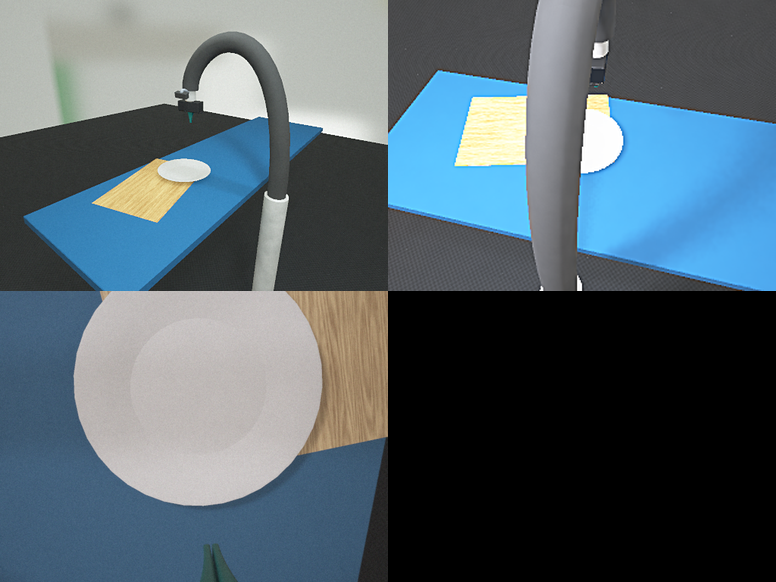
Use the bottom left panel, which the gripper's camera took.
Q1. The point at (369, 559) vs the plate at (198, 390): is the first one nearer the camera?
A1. no

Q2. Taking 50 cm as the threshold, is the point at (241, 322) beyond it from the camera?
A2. no

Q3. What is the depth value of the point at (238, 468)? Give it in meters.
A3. about 0.360 m

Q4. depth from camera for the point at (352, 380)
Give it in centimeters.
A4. about 35.3 cm

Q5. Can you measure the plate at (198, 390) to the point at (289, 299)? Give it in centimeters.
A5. about 12.1 cm

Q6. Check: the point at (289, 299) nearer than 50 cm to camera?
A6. yes

